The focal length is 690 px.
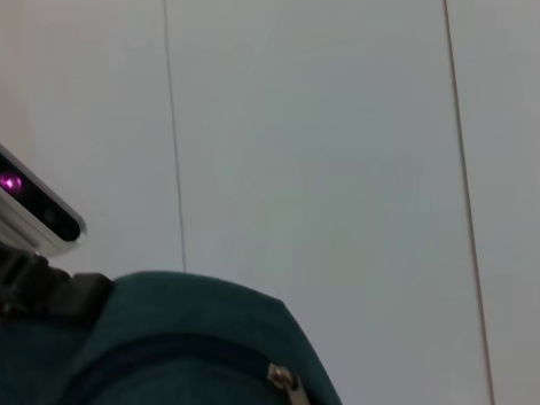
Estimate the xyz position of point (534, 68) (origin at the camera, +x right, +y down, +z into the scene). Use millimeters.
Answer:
(205, -104, 538)

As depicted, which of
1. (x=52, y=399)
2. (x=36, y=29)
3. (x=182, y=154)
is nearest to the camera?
(x=52, y=399)

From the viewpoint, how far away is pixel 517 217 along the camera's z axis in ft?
1.781

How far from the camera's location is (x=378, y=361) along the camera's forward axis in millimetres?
631

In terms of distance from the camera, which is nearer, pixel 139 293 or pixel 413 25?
pixel 139 293

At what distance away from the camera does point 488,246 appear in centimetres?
55.8

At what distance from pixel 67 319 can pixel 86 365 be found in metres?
0.025

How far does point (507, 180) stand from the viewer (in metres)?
0.549

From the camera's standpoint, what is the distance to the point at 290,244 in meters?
0.713

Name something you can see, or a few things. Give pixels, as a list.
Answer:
- bag (132, 404)

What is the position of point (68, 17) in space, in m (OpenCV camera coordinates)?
(-0.291, -0.266, 1.040)

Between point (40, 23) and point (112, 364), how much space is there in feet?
3.329

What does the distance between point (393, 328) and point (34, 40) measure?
2.540ft

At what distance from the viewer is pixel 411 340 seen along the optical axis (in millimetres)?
607

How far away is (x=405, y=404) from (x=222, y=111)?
379 millimetres

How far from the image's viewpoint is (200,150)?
2.687 ft

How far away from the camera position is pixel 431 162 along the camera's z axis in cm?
59.8

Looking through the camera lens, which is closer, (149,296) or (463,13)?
(149,296)
